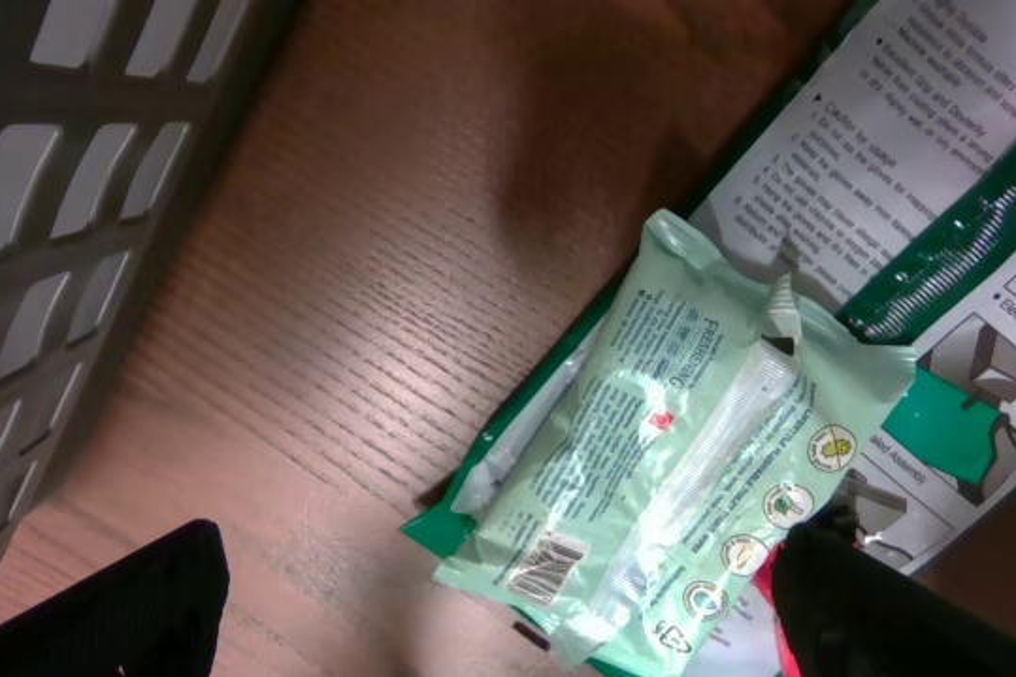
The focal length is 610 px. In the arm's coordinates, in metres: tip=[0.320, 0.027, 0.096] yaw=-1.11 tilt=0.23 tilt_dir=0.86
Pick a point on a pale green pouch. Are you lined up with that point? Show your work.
Pale green pouch: pixel (688, 453)
Where the gripper would land: (521, 363)
Gap right in the image ≈ 0.047 m
Gap up in the image ≈ -0.013 m
Image right, in the arm's axes = (cos(yaw), sin(yaw)) = (cos(-1.11), sin(-1.11)) = (0.445, -0.896)
Image up, in the arm's axes = (-sin(yaw), cos(yaw)) = (0.896, 0.445)
Move = gap right × image right + gap up × image up = 0.047 × (0.445, -0.896) + (-0.013) × (0.896, 0.445) = (0.009, -0.048) m
Goal = tip + move = (0.320, 0.027) + (0.009, -0.048) = (0.329, -0.021) m
Length of the move = √(0.009² + (-0.048)²) = 0.049 m
Lined up (within 0.02 m)? 0.049 ≥ 0.02, so no
